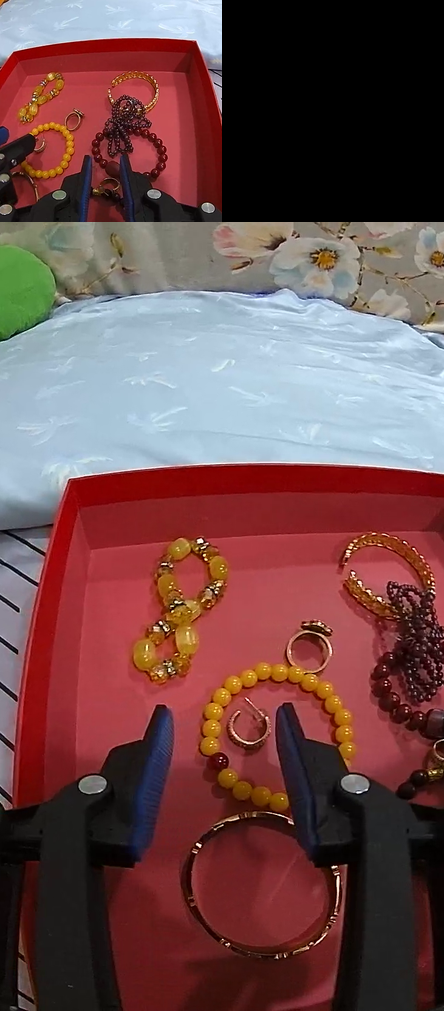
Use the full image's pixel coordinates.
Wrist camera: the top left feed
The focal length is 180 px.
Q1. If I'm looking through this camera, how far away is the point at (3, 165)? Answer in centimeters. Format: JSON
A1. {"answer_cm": 9.6}

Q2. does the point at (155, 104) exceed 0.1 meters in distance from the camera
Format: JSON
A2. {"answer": true}

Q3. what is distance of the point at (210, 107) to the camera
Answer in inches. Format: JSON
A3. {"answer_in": 5.3}

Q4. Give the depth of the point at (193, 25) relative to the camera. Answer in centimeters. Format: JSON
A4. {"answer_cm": 22.3}

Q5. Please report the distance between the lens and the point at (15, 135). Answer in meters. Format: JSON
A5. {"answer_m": 0.191}

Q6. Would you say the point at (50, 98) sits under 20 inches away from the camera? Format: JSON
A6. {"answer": true}

